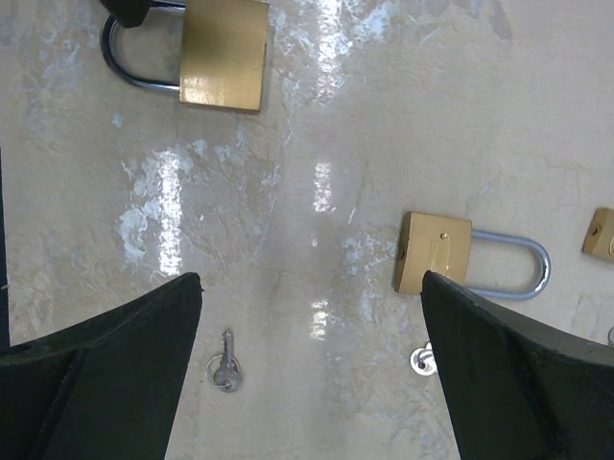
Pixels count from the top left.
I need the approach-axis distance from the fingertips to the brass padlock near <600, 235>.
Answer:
It's 9.4 centimeters.
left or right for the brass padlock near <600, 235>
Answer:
The brass padlock near <600, 235>? right.
